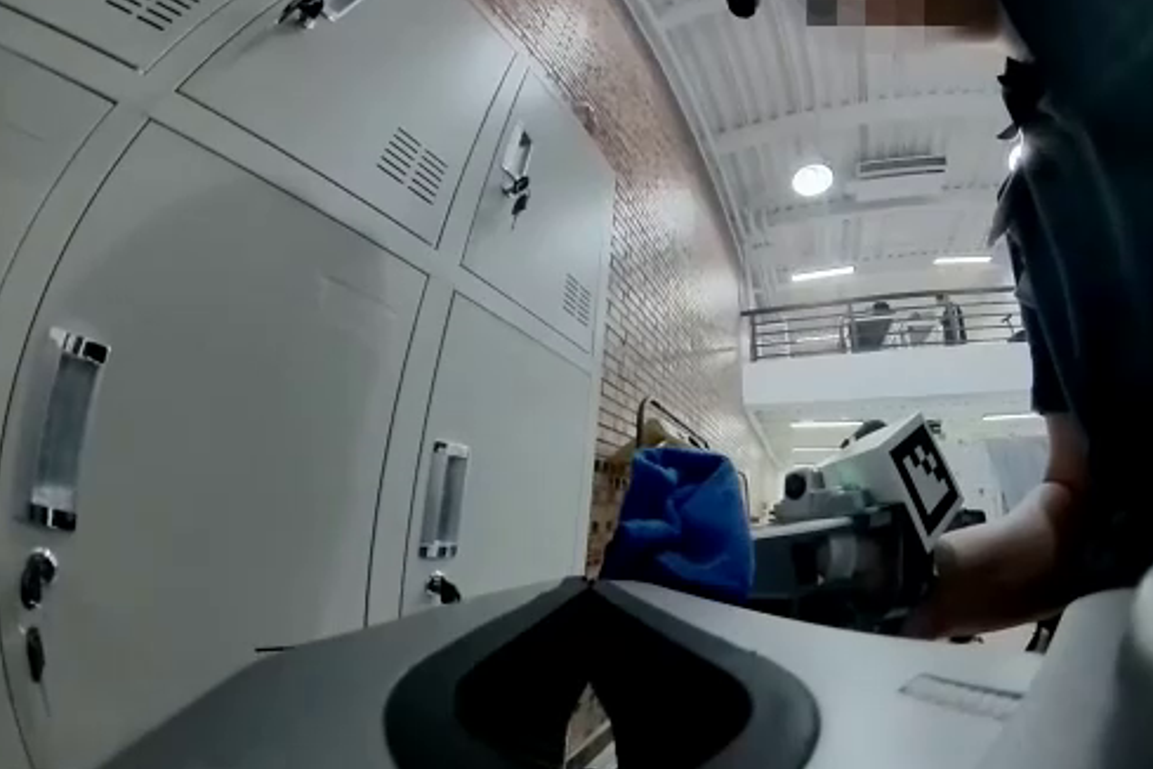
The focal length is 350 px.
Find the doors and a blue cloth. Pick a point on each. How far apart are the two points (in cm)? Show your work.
Doors: at (258, 378), depth ≈ 18.5 cm
Blue cloth: at (682, 520), depth ≈ 13.8 cm
Offset across the image ≈ 26.4 cm
Depth offset = 18.5 − 13.8 = 4.7 cm
Total distance = √(offset across the image² + depth offset²) = √(26.4² + 4.7²) = 26.8 cm
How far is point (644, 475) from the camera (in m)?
0.155
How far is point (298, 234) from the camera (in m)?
0.203
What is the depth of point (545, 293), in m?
0.456
